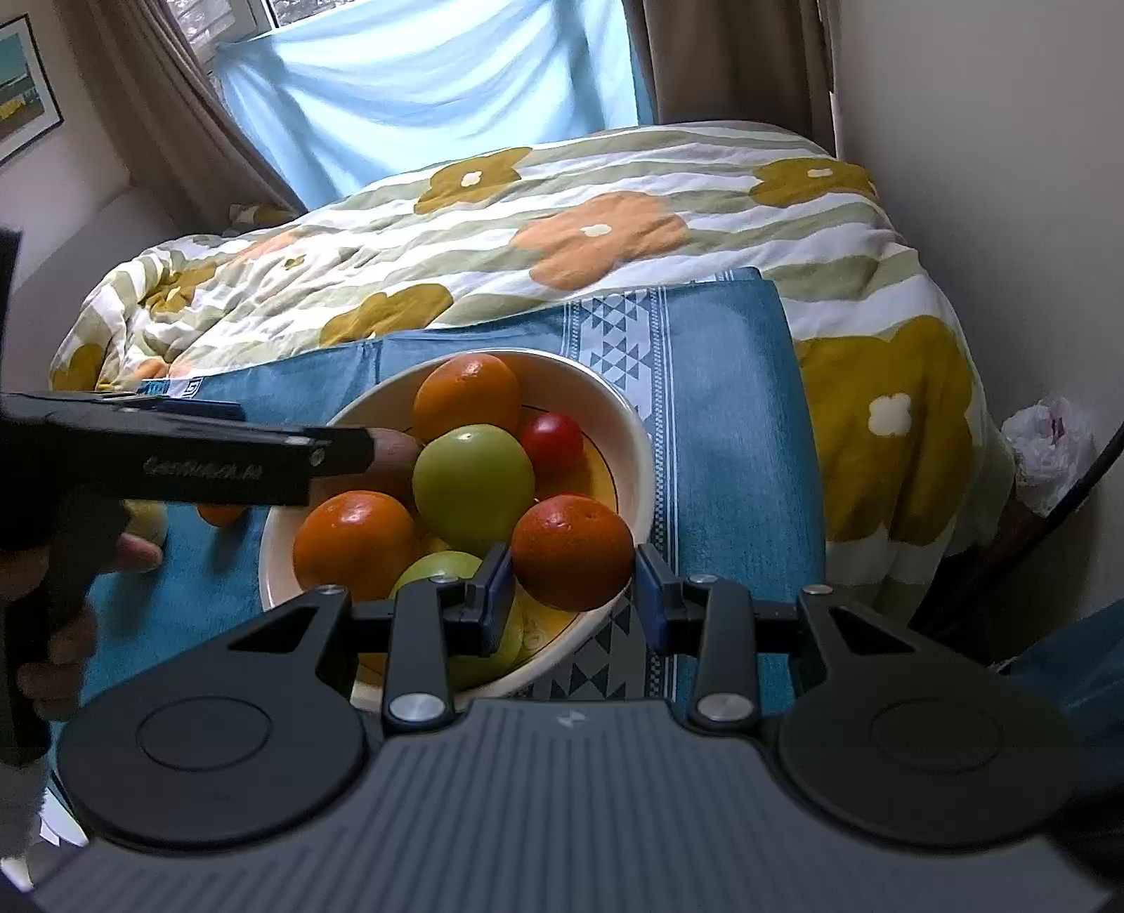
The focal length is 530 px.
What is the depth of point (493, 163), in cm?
110.6
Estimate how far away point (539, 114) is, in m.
1.354
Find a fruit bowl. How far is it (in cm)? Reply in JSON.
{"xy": [556, 385], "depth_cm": 27.4}
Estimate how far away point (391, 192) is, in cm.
118.1
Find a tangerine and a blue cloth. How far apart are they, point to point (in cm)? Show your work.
Tangerine: pixel (571, 550), depth ≈ 12.8 cm
Blue cloth: pixel (360, 93), depth ≈ 128.7 cm
Offset in the image plane ≈ 126.8 cm
Depth offset = 128.7 − 12.8 = 115.9 cm
Straight-line distance = √(offset in the image plane² + depth offset²) = √(126.8² + 115.9²) = 171.8 cm
